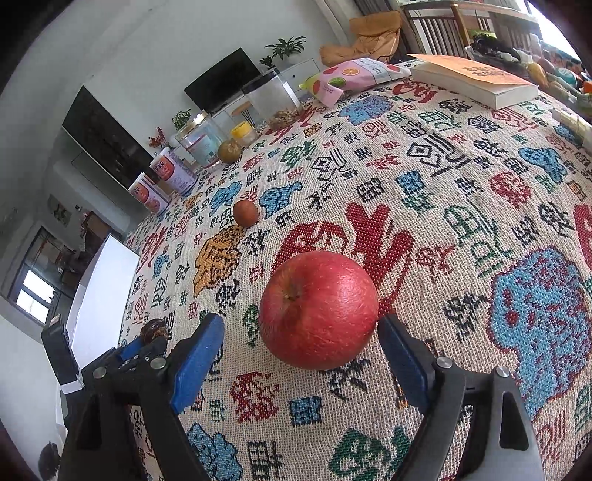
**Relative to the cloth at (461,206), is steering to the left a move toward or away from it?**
away from

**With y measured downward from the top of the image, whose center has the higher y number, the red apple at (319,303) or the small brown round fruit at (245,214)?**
the red apple

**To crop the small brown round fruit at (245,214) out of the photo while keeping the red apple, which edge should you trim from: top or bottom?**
top

